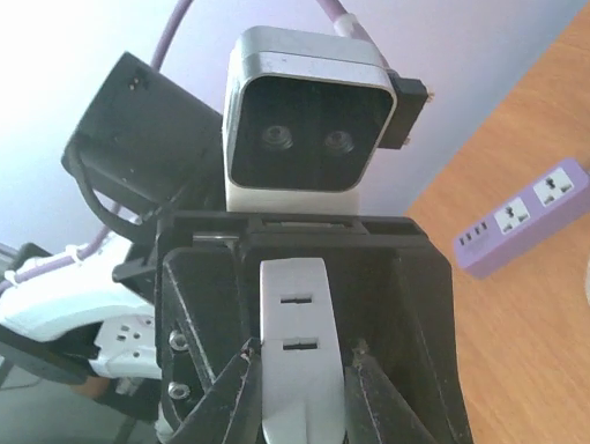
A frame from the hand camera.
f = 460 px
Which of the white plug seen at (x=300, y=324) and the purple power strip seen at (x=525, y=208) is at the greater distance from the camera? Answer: the purple power strip
